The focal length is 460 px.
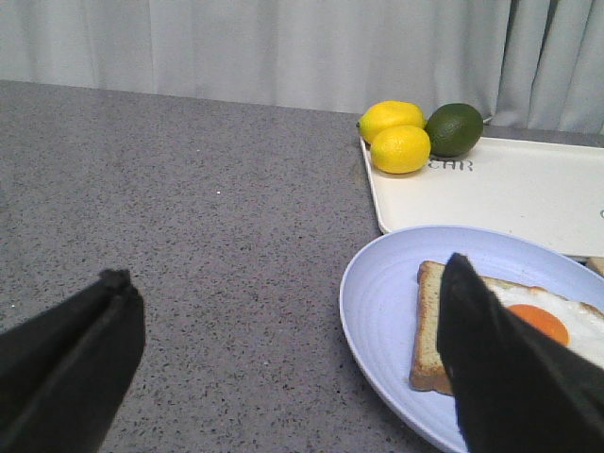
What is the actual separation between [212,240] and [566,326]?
283mm

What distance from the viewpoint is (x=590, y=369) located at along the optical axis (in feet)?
0.230

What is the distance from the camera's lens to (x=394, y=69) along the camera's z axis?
696 millimetres

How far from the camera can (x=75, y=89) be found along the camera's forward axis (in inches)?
27.88

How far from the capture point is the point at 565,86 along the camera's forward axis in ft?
2.307

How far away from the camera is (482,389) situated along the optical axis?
0.087m

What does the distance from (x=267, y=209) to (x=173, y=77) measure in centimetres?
34.7

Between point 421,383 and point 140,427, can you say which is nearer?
point 140,427

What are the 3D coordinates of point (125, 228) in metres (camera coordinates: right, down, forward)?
(-0.160, 0.021, 0.421)

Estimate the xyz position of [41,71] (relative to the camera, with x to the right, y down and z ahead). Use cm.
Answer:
(-39.4, -20.3, 70.5)

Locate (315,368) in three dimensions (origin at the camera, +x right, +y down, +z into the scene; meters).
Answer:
(0.009, 0.108, 0.308)

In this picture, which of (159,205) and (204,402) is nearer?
(204,402)

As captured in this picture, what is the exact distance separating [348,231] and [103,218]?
0.230 metres

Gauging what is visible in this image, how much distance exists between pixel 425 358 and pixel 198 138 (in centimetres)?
41.4

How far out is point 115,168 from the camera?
20.21 inches

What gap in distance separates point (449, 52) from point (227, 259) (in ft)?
1.602

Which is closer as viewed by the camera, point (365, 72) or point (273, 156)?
point (273, 156)

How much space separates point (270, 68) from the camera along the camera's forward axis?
0.700 m

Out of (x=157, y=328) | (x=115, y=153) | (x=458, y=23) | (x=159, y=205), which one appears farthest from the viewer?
(x=458, y=23)

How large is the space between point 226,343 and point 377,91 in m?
0.509

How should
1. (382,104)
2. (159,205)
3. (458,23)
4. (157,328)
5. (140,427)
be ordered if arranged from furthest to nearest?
(458,23)
(382,104)
(159,205)
(157,328)
(140,427)

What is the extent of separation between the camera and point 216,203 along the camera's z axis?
47.1 centimetres

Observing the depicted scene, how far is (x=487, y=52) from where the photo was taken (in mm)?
668
